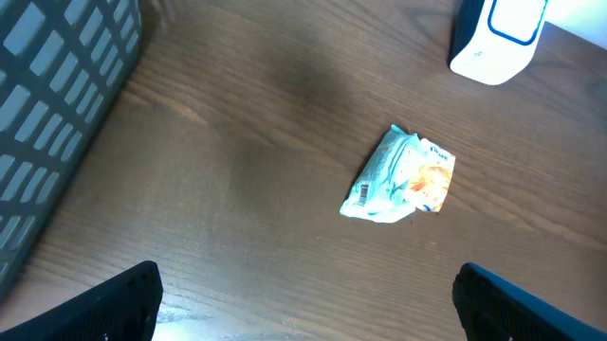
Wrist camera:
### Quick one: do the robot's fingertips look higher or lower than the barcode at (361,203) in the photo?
lower

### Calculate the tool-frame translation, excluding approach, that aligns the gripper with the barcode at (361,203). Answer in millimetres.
61 to the right, 107 down

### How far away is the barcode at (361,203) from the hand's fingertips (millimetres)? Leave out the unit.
249

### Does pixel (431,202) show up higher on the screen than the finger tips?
yes

